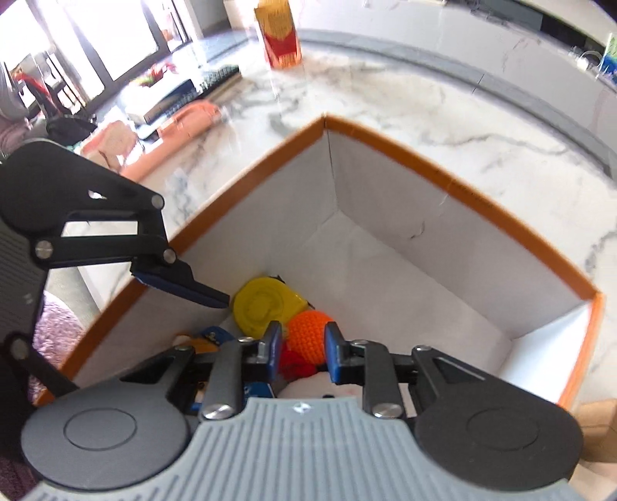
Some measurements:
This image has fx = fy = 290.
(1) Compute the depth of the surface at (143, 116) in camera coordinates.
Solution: 0.374 meters
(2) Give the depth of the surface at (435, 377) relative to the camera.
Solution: 0.070 meters
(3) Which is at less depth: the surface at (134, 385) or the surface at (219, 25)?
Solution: the surface at (134, 385)
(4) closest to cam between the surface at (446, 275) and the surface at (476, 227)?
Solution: the surface at (476, 227)
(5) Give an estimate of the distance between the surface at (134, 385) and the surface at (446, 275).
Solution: 0.217 meters
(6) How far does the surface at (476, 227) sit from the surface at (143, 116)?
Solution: 0.479 meters
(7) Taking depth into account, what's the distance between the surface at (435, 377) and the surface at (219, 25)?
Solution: 2.796 meters
